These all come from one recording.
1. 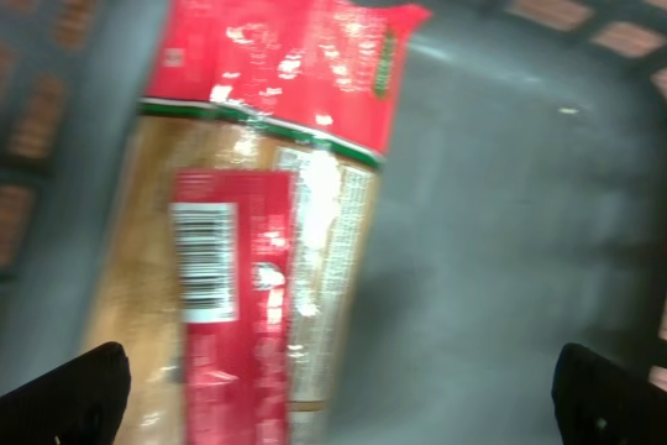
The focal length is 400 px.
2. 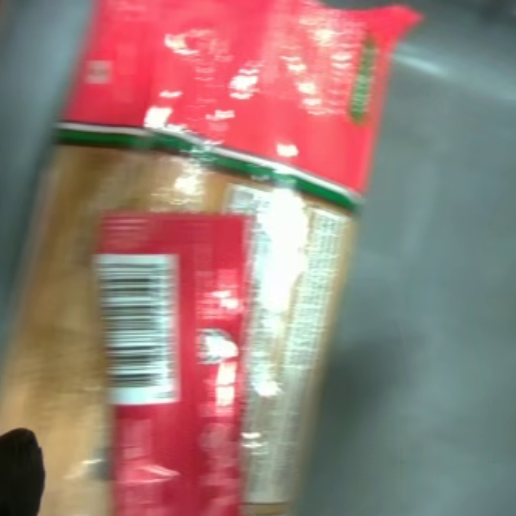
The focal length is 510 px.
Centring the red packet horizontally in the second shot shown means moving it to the right.
